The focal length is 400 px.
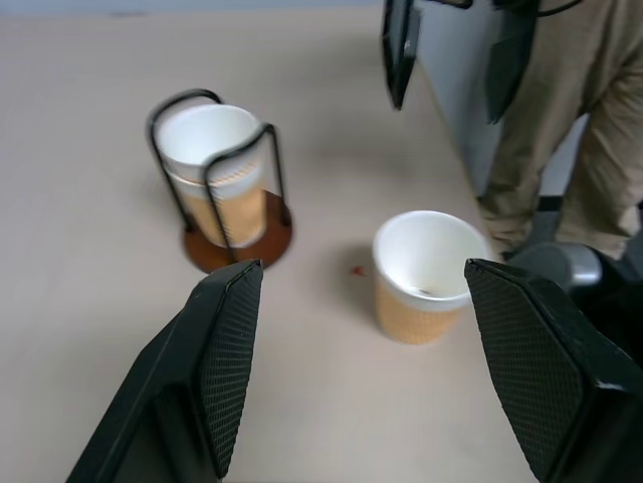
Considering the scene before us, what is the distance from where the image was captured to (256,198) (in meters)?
0.312

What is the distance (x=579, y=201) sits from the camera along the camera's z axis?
3.164 feet

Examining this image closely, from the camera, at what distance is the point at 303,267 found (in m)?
0.343

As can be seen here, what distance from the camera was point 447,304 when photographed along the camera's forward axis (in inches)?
9.34

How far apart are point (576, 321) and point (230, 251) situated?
27.3cm

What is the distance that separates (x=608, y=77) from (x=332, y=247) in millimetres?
817

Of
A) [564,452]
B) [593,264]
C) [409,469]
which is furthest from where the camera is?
[593,264]

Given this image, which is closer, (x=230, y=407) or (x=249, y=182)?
(x=230, y=407)

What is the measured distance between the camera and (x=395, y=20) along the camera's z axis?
0.223 metres

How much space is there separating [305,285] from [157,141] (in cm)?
15.8

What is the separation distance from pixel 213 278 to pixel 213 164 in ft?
0.615

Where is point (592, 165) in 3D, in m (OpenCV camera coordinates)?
(0.623, -0.179, 0.901)

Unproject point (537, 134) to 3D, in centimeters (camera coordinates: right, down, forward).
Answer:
(52.0, -26.3, 94.7)

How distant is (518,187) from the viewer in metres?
1.111

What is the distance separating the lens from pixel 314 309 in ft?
1.047

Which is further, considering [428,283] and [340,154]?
[340,154]

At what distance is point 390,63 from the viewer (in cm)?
22.8

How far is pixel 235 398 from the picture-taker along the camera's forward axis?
0.078 meters

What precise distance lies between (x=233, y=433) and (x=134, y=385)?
2.6 cm

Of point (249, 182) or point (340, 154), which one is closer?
point (249, 182)

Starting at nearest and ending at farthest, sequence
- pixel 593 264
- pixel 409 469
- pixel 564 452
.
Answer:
pixel 564 452
pixel 409 469
pixel 593 264

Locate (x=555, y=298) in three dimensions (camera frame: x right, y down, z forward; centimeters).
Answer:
(4.3, 1.0, 7.3)
